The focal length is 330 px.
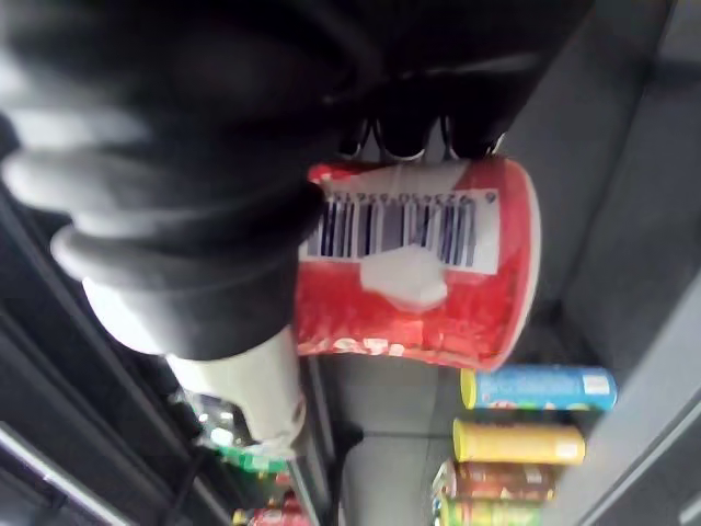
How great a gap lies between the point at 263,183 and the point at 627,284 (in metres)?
0.569

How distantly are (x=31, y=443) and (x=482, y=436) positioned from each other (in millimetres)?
735

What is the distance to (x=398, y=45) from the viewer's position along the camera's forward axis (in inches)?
2.49

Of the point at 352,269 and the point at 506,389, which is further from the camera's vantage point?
the point at 506,389

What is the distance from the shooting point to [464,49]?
0.217ft

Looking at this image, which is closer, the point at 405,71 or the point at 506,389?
the point at 405,71

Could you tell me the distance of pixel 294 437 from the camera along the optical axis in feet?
0.299

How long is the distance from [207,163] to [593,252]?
0.611 m

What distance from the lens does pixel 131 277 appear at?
0.056 metres

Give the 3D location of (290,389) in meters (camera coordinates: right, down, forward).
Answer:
(-0.013, 0.029, 0.085)

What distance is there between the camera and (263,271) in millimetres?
62

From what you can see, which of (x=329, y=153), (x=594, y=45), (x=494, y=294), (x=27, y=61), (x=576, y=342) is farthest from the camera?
(x=576, y=342)

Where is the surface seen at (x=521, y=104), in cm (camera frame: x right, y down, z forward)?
(4.7, -4.5, 8.6)

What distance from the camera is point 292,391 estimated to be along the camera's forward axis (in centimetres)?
8.6

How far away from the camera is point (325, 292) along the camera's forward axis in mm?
91

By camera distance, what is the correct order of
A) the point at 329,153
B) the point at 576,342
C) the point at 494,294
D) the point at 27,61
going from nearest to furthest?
the point at 27,61 → the point at 329,153 → the point at 494,294 → the point at 576,342

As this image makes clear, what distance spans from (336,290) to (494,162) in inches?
2.14

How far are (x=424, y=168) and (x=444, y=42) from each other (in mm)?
33

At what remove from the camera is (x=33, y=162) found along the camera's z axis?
4.7 centimetres

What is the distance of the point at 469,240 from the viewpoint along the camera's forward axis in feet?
0.276

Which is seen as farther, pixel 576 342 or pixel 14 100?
pixel 576 342

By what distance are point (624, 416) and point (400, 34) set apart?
0.605m

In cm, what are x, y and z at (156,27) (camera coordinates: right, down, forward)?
(-2.1, -2.8, 3.7)
